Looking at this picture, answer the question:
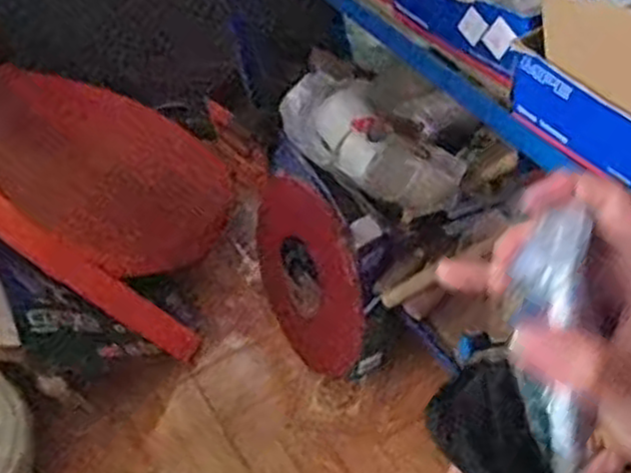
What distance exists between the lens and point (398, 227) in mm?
1201

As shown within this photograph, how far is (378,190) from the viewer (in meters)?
1.194

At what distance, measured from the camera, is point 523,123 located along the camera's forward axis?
0.684m

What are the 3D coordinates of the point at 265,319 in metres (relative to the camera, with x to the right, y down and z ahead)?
(-0.091, 0.163, 1.515)

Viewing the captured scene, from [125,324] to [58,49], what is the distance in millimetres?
815

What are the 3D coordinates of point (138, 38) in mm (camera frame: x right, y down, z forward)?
(-375, -433, 1771)

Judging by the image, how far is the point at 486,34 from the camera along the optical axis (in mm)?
711

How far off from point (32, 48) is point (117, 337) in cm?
87.0

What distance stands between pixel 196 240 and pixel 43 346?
1.181 ft

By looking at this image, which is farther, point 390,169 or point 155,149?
point 155,149

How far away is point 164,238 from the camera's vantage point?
154.6 cm

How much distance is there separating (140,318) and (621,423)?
124.4 centimetres

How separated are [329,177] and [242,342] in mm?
415

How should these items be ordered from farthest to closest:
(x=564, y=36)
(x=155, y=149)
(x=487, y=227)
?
(x=155, y=149), (x=487, y=227), (x=564, y=36)

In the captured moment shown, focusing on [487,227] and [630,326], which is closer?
[630,326]

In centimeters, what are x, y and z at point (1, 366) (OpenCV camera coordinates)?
(-50.5, 21.7, 135.3)

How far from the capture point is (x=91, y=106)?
1.695 m

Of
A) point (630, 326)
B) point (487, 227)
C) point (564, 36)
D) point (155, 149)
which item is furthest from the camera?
point (155, 149)

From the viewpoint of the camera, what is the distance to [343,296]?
4.331ft

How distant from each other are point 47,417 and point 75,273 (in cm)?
25.0

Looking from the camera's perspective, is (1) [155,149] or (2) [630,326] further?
(1) [155,149]

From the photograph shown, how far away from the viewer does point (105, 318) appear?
142.9 cm

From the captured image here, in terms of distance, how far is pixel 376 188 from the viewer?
1190 millimetres
